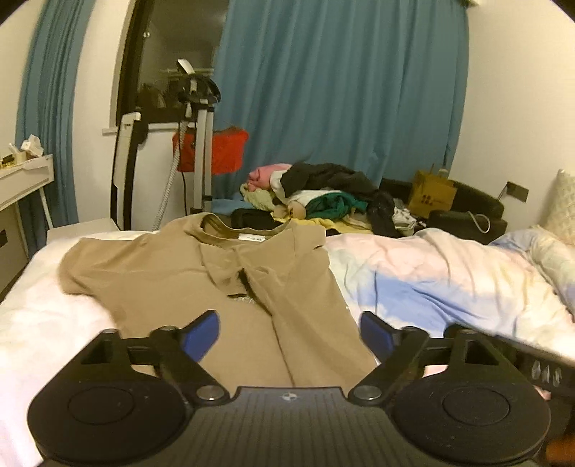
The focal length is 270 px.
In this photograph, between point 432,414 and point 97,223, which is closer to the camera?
point 432,414

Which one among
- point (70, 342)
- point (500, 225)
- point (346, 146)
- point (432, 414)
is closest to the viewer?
point (432, 414)

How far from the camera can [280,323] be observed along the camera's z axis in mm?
350

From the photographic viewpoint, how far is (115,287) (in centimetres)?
32.5

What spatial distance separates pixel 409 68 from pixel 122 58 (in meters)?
1.837

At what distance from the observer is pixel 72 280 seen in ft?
1.061

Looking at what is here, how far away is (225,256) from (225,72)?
1186mm

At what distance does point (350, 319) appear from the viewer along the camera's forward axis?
0.387 m

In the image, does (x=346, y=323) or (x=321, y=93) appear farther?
(x=321, y=93)

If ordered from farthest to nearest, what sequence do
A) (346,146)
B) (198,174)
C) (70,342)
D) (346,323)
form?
(346,146) > (198,174) > (346,323) > (70,342)

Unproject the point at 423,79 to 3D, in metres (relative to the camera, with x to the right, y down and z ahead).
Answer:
(0.904, -1.165, 1.391)

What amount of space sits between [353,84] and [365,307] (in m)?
1.461

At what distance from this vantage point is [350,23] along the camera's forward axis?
114.3 cm

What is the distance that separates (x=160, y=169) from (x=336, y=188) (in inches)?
40.23

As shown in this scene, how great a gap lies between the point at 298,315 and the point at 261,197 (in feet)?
3.234

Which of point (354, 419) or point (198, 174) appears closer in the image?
point (354, 419)

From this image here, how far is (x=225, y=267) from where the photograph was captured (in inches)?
17.46

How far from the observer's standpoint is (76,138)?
115.3 cm

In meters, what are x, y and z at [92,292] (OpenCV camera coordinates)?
(-0.295, 0.063, 0.314)

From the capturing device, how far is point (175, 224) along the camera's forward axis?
0.504 meters

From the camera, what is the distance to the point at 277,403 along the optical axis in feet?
0.185

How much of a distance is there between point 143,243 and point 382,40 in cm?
174.8

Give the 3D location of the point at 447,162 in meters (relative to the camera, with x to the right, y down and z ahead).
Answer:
(1.196, -0.673, 1.724)
